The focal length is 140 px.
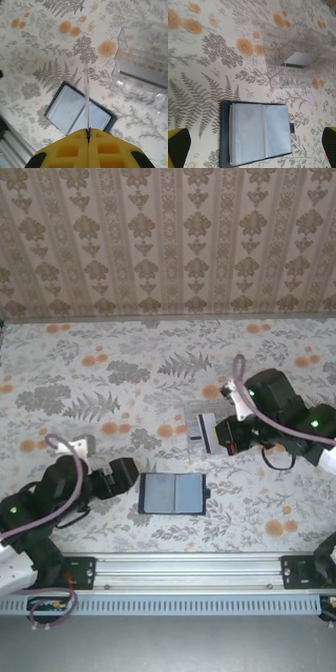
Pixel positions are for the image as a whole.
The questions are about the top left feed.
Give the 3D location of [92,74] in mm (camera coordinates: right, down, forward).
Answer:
(21, -24, 324)

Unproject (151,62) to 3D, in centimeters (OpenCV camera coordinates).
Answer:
(13.8, -4.4, 27.6)

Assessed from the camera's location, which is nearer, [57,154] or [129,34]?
[57,154]

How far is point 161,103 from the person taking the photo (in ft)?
0.838

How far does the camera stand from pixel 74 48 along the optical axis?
358 mm

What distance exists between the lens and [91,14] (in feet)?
1.173

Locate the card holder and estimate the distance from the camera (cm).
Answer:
[73,111], 31.3 cm

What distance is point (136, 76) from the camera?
0.929 feet

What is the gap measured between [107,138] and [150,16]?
12.29 inches

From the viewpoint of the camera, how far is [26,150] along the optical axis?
0.359 m

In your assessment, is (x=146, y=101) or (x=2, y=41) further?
(x=2, y=41)

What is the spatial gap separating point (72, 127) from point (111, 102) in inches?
4.08

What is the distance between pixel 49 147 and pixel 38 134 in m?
0.320

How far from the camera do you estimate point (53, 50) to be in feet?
1.265

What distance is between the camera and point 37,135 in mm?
354

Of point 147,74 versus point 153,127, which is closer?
point 153,127

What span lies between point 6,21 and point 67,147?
57.7 centimetres

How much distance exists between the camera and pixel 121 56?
11.96 inches
